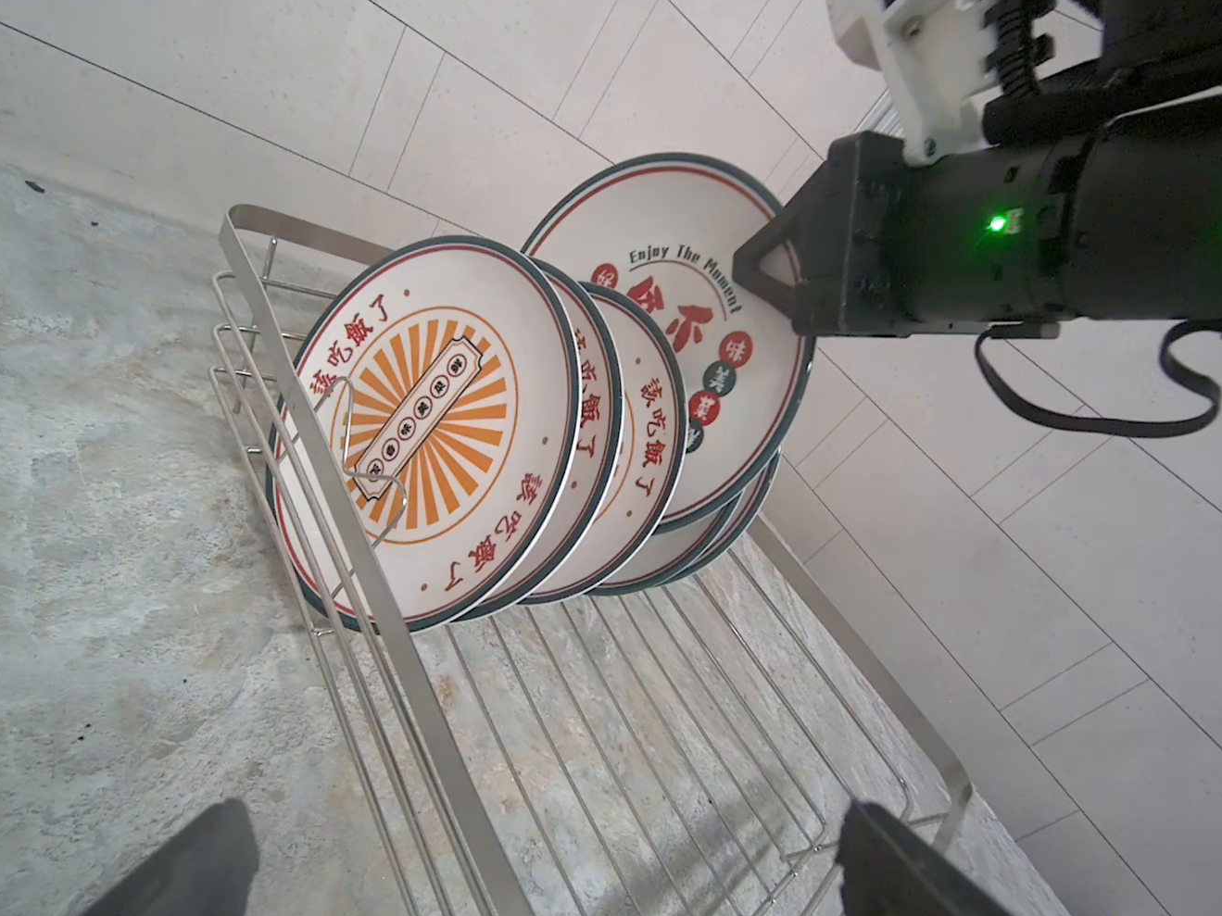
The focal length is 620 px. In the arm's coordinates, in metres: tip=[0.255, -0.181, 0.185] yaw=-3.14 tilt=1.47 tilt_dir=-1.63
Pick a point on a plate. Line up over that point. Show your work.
Plate: pixel (644, 232)
Spot straight below the gripper: below the picture
Offset right in the picture ≈ 0.051 m
Offset up in the picture ≈ 0.325 m
Picture right, in the arm's axes = (cos(yaw), sin(yaw)) = (cos(-3.14), sin(-3.14)) = (-1.000, -0.002)
Picture up, in the arm's axes = (-sin(yaw), cos(yaw)) = (0.002, -1.000)
Move = offset right × picture right + offset up × picture up = 0.051 × (-1.000, -0.002) + 0.325 × (0.002, -1.000) = (-0.050, -0.325) m
Goal = tip + move = (0.255, -0.181) + (-0.050, -0.325) = (0.205, -0.506) m
Length of the move = √((-0.050)² + (-0.325)²) = 0.329 m
Lined up to begin with (within 0.02 m)? 0.329 ≥ 0.02, so no
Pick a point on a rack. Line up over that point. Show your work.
Rack: pixel (613, 761)
Spot straight below the gripper: below the picture
Offset right in the picture ≈ 0.160 m
Offset up in the picture ≈ 0.165 m
Picture right, in the arm's axes = (cos(yaw), sin(yaw)) = (cos(-3.14), sin(-3.14)) = (-1.000, -0.002)
Picture up, in the arm's axes = (-sin(yaw), cos(yaw)) = (0.002, -1.000)
Move = offset right × picture right + offset up × picture up = 0.160 × (-1.000, -0.002) + 0.165 × (0.002, -1.000) = (-0.160, -0.165) m
Goal = tip + move = (0.255, -0.181) + (-0.160, -0.165) = (0.095, -0.346) m
Length of the move = √((-0.160)² + (-0.165)²) = 0.230 m
Lined up to begin with (within 0.02 m)? 0.230 ≥ 0.02, so no
